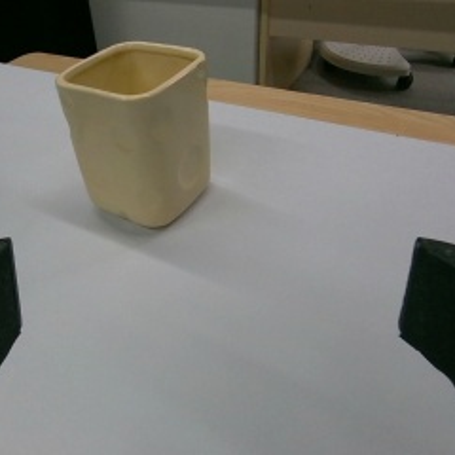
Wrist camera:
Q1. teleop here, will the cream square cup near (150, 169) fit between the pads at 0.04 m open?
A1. no

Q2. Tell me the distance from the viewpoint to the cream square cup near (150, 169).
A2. 26.8 cm

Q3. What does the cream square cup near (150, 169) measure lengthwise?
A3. 13.5 cm

